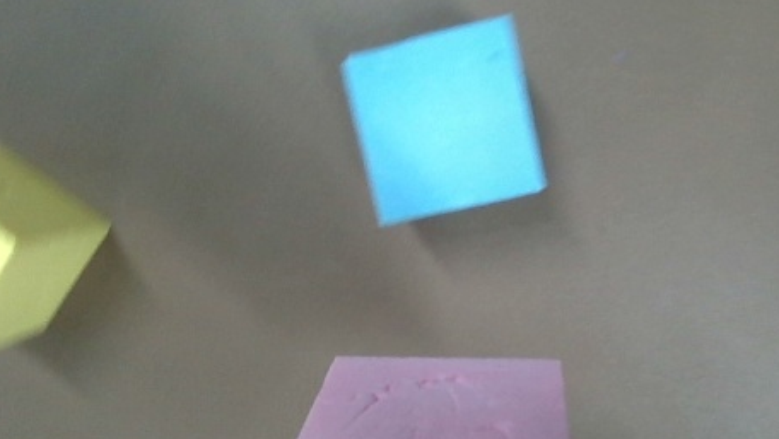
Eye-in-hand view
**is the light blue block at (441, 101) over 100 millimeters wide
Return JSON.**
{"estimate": false}

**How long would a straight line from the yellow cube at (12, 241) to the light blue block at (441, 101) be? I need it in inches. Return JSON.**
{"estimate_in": 6.5}

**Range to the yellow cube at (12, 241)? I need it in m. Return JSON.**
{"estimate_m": 0.240}

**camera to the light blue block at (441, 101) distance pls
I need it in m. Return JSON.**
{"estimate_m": 0.233}

